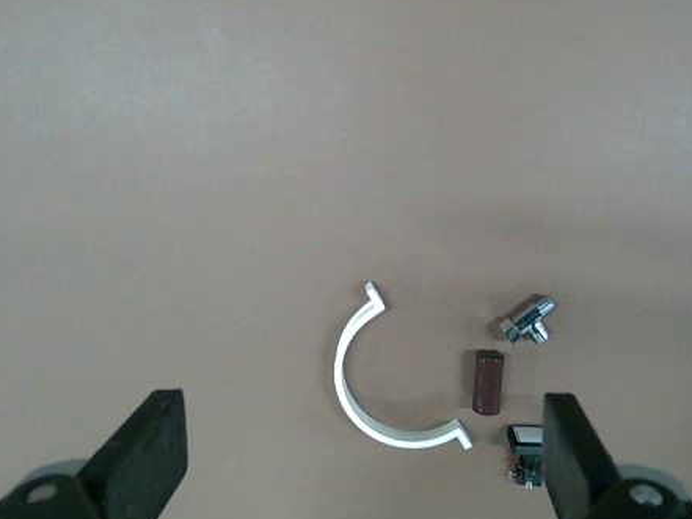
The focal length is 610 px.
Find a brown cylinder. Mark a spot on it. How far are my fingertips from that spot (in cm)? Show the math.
Where the fingertips would meet: pixel (363, 427), depth ≈ 16.4 cm
Brown cylinder: pixel (488, 362), depth ≈ 61.9 cm
Forward = object depth - fingertip depth = 61.9 - 16.4 = 45.5 cm
Right of the fingertips ≈ 9.9 cm
Down from the fingertips ≈ 10.6 cm
Total distance = √(forward² + right² + down²) = √(45.5² + 9.9² + 10.6²) = 47.8 cm
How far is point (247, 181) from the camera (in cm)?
60.9
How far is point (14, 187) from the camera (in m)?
0.597
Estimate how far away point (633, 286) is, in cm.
64.3
